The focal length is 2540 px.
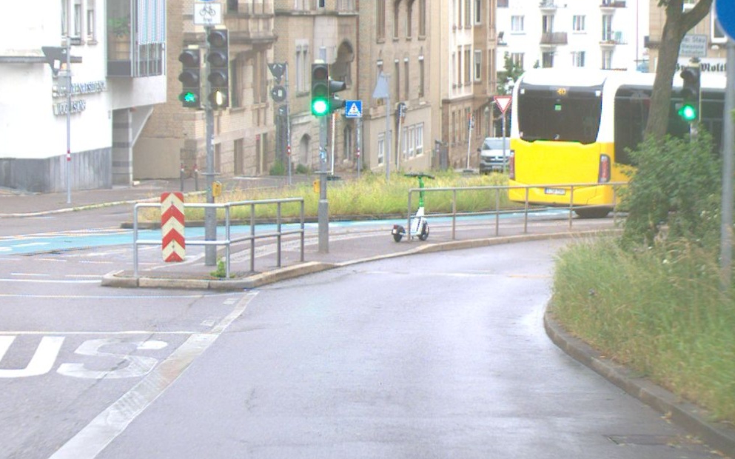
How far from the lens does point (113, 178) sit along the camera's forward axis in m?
75.4

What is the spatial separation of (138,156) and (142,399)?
62.9 metres

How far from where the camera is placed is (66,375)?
18920 millimetres

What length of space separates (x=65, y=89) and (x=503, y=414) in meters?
55.6

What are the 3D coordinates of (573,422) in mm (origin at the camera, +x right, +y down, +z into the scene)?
(1274, 1188, 15732)

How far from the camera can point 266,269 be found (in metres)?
32.6

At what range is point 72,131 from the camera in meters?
71.6

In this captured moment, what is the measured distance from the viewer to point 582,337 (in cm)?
2229

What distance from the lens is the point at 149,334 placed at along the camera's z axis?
23029 millimetres

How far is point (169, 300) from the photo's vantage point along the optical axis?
27.8m

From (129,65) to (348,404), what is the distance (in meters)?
60.6

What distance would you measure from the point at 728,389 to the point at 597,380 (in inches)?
138

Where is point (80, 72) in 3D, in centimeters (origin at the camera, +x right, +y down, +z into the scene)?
(-815, -441, 7187)

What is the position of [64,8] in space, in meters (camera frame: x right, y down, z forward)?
(-8.48, -6.14, 70.87)

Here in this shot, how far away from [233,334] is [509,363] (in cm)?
349

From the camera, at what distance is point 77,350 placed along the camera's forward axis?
2105 cm

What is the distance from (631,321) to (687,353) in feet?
10.2

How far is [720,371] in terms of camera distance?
51.0ft
